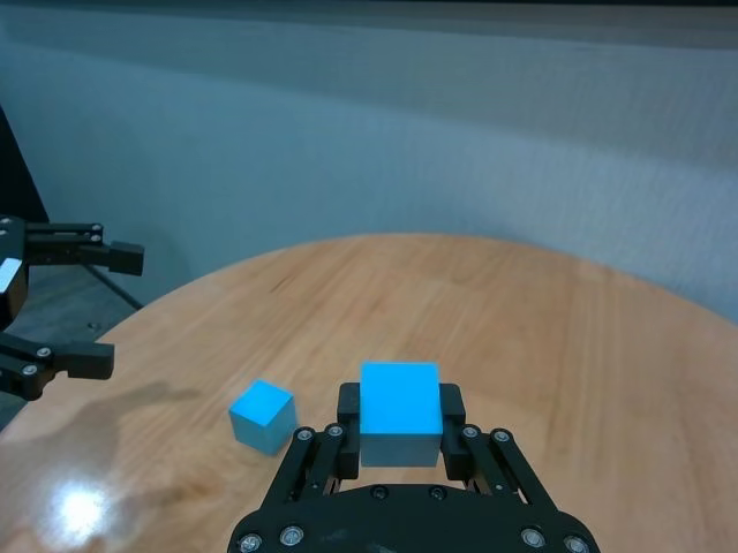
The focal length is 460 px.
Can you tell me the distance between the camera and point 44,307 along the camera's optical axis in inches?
61.38

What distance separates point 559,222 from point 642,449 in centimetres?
26.8

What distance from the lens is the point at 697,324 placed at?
0.394 meters

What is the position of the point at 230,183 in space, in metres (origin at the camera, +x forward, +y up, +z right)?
(0.881, 0.185, -0.269)

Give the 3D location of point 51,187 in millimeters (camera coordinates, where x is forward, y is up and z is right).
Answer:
(1745, 357, -1230)

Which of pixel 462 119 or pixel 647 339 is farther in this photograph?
pixel 462 119

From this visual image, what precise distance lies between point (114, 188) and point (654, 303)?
1363 mm

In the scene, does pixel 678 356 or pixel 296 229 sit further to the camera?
pixel 296 229

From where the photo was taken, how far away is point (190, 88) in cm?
82.5

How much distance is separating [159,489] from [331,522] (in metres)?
0.214

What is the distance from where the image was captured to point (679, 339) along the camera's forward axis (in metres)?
0.378

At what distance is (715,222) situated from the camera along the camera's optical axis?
0.399m

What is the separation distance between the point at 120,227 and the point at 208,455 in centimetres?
133.8

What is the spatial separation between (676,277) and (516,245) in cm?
15.8

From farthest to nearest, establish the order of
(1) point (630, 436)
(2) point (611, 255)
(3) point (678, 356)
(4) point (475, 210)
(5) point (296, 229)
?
(5) point (296, 229) > (4) point (475, 210) > (2) point (611, 255) > (3) point (678, 356) > (1) point (630, 436)

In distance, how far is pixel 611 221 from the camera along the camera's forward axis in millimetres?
457

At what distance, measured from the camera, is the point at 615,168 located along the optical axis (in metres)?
0.434

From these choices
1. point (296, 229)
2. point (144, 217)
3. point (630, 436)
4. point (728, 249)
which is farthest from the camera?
point (144, 217)

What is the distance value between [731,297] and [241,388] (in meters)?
0.441

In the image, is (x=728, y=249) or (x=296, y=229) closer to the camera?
(x=728, y=249)

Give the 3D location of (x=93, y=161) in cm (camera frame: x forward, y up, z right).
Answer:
(131.9, 34.4, -80.4)

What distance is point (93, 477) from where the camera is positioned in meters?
0.277

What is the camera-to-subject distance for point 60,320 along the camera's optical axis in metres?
1.496
